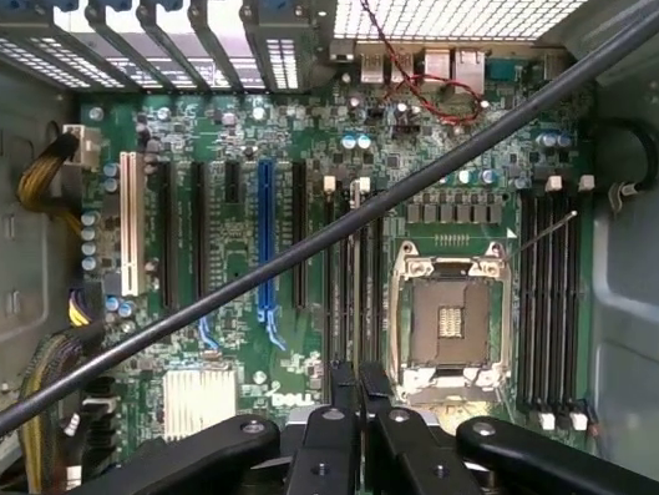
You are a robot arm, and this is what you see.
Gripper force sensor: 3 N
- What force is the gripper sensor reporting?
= 3 N
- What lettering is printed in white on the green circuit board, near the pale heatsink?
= The board is marked with the word DELL in white letters.
- Is the point at (146,289) or is the point at (498,430) the farther one from the camera?
= point at (146,289)
- What is the depth value of the motherboard near (234,132) (inches)?
= 11.9
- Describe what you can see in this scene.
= The camera looks down at a green circuit board inside a grey metal computer chassis, with rows of long slots, a square metal-framed processor socket and a pale finned heatsink. A thick black cable or tube crosses the view diagonally, and bundled wires run along the left side. The black jaws of a gripper reach in from the bottom.
- From this vantage point, how far off is the socket near (447,328) (inches)?
= 12.4
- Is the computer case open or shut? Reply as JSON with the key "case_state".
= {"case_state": "open"}
- The point at (422,456) — depth (inches)?
= 3.6
